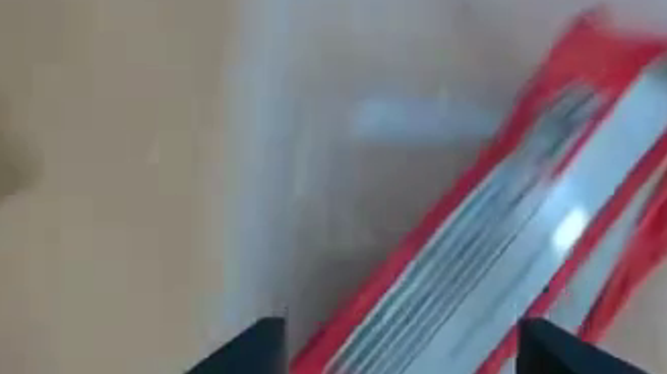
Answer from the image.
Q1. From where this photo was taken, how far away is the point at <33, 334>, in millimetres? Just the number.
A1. 217

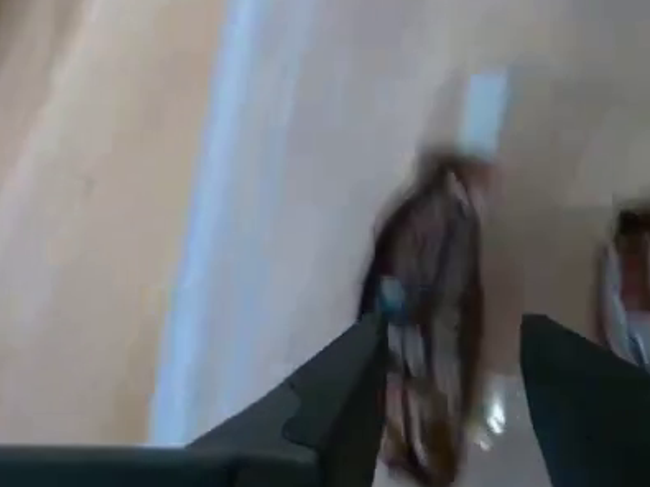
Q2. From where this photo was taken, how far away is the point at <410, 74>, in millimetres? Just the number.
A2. 166

